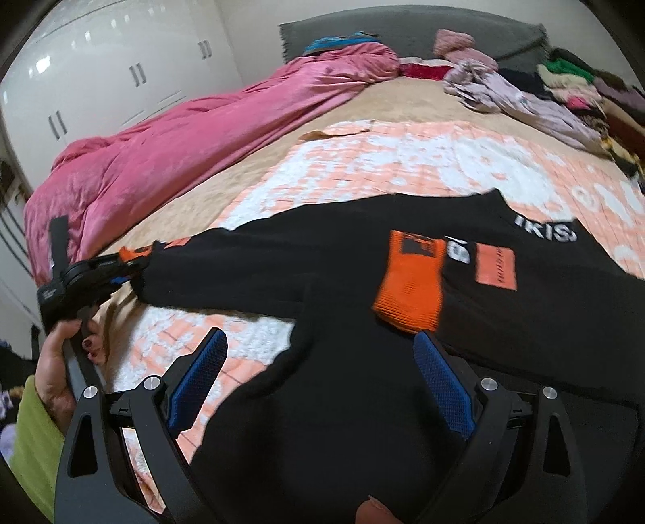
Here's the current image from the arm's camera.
I'm trying to tell which is farther from the camera, the pink duvet at (x=182, y=153) or the orange-and-white checked blanket at (x=403, y=161). Answer in a sentence. Measured from the camera, the farther of the pink duvet at (x=182, y=153) and the orange-and-white checked blanket at (x=403, y=161) is the pink duvet.
I'm trying to tell which is farther from the camera, the black sweatshirt at (x=343, y=403) or the spot at (x=478, y=254). Answer in a sentence. Measured from the camera, the farther of the black sweatshirt at (x=343, y=403) and the spot at (x=478, y=254) is the spot at (x=478, y=254).
I'm trying to tell which is farther from the camera, the spot at (x=216, y=411) or the spot at (x=340, y=165). Answer in a sentence. Measured from the camera, the farther of the spot at (x=216, y=411) and the spot at (x=340, y=165) is the spot at (x=340, y=165).
I'm trying to tell which is farther from the camera, the spot at (x=379, y=270) or the spot at (x=345, y=446). Answer in a sentence. Measured from the camera, the farther of the spot at (x=379, y=270) and the spot at (x=345, y=446) is the spot at (x=379, y=270).
I need the actual distance from the spot at (x=345, y=446) to the pink duvet at (x=182, y=153), not the on-screen one. Answer in a sentence. In the real scene, the spot at (x=345, y=446) and the pink duvet at (x=182, y=153) are separated by 606 millimeters, point to point.
From where this photo was taken, how far away is the spot at (x=323, y=149)? Answer in a sentence. Relative to the camera, the spot at (x=323, y=149) sits at a depth of 447 millimeters.
